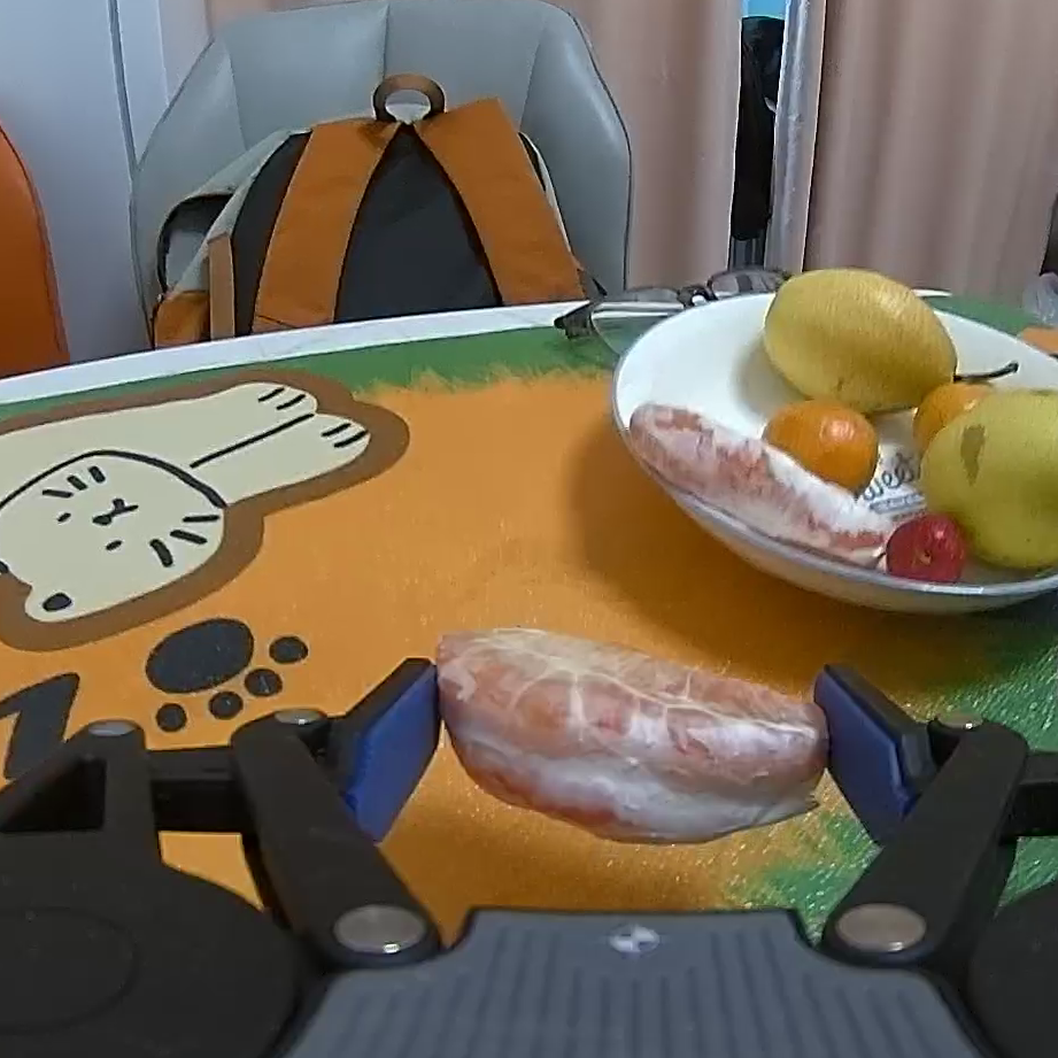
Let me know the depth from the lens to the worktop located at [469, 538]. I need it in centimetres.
Depth: 29.7 centimetres.
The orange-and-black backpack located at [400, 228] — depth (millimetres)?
Approximately 646 millimetres.
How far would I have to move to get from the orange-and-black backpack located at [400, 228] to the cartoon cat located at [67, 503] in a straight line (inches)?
About 16.0 inches.
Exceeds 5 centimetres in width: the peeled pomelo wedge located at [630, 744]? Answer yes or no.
no
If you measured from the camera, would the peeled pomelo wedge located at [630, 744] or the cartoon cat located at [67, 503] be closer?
Closer: the peeled pomelo wedge
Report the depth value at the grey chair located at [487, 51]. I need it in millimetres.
The camera is 729 millimetres from the grey chair located at [487, 51].
